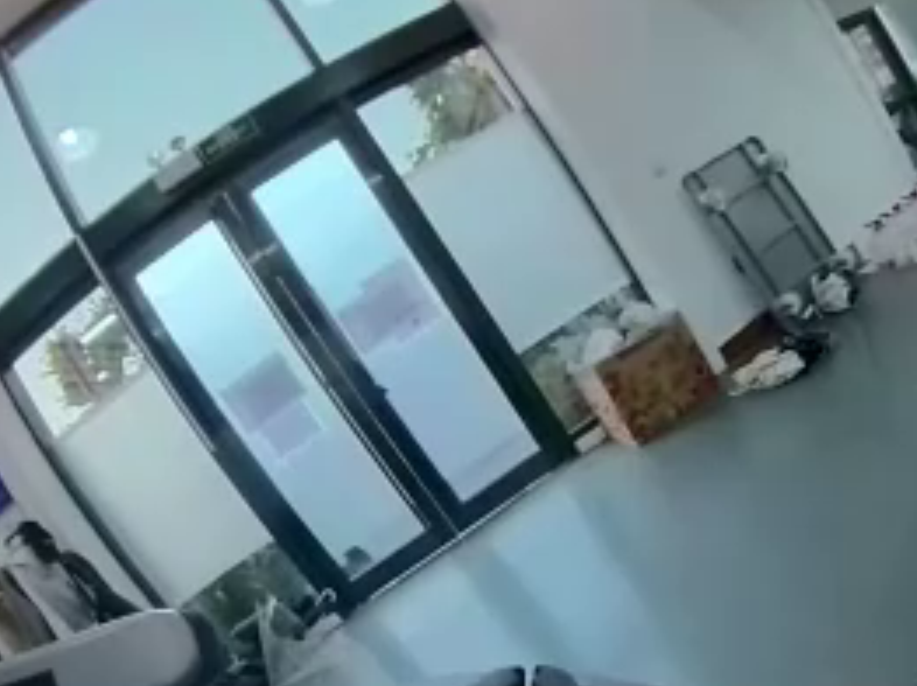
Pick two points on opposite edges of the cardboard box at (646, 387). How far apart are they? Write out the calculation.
Physical size: about 65.5 cm
Edges: (600, 416), (701, 354)
Size in the image = sqrt((701 - 600)^2 + (416 - 354)^2) = 119 px
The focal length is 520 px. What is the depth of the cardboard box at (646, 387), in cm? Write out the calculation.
Depth = focal length * physical size / size in the image = 520 * 65.5 / 119 = 286.2 cm
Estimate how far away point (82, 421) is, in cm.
247.5
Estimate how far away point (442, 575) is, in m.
2.671
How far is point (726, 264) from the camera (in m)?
2.965
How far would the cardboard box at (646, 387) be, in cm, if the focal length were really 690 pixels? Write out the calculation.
Depth = focal length * physical size / size in the image = 690 * 65.5 / 119 = 379.8 cm
